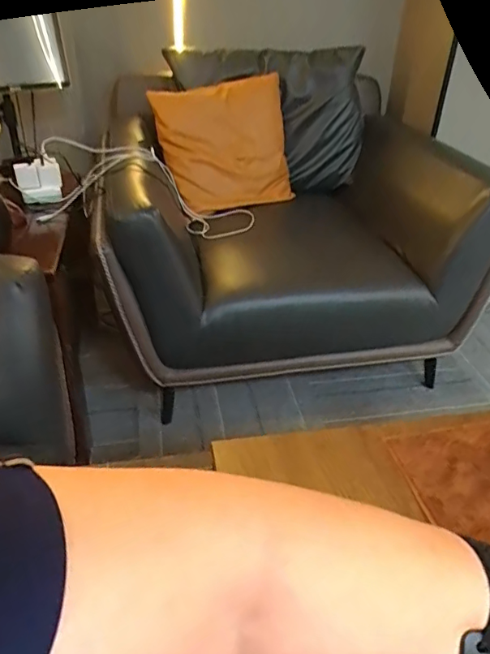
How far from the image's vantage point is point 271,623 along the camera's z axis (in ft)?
0.712

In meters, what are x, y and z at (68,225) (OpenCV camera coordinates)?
(-0.426, -0.244, 1.247)

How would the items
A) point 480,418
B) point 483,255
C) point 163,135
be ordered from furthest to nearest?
1. point 163,135
2. point 483,255
3. point 480,418

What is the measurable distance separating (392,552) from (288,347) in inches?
44.65

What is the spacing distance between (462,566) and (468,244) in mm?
1145

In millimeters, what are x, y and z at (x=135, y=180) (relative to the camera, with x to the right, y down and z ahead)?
(-281, -378, 1332)

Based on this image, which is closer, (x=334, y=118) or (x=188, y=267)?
(x=188, y=267)

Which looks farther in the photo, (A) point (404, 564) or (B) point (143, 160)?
(B) point (143, 160)

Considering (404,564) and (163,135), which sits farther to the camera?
(163,135)

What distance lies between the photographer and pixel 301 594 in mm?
218

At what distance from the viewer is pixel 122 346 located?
1.437m

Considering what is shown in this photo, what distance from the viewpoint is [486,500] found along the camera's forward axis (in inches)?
21.68

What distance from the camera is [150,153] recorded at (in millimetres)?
1396

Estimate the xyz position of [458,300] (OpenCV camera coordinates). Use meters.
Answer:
(0.551, -0.068, 1.331)

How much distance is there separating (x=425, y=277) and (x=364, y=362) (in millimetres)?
272

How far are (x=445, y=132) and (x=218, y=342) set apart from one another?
107.1 centimetres

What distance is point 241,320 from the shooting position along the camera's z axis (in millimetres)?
1233

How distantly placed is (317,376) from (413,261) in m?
0.418

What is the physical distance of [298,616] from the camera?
21.9 cm

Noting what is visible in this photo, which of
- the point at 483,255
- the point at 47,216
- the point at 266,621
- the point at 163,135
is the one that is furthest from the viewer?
the point at 163,135

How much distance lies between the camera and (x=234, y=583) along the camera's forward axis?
203 millimetres

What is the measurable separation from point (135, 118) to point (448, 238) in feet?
3.415

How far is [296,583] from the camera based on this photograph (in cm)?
21.5
